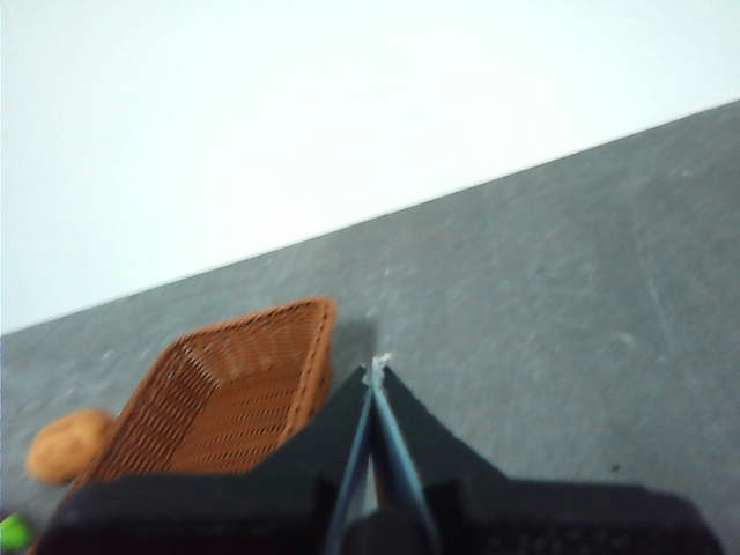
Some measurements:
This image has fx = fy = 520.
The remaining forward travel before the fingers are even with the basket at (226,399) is 0.328m.
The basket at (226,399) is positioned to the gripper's left.
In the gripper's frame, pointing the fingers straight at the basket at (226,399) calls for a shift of 0.152m left and 0.232m down.
